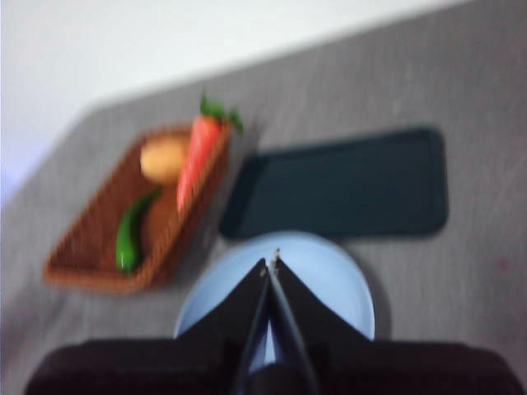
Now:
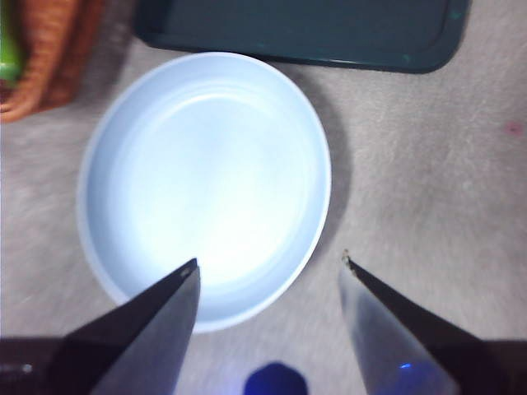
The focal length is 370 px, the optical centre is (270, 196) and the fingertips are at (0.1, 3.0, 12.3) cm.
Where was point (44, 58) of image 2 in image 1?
[159, 250]
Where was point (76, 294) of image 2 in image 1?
out of view
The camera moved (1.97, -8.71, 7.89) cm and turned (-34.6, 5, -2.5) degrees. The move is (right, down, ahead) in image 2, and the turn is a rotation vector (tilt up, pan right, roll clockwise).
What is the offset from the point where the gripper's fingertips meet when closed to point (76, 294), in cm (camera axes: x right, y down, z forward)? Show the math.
Match in image 1: out of view, so can't triangulate
Depth ≈ 31.7 cm
Right of the camera ≈ -16.5 cm
Down from the camera ≈ 8.3 cm
Offset = (right, down, depth) − fingertips = (-16.5, 8.3, 31.7) − (0.1, 3.0, 12.3) = (-16.6, 5.3, 19.4) cm
Between the fingers? no
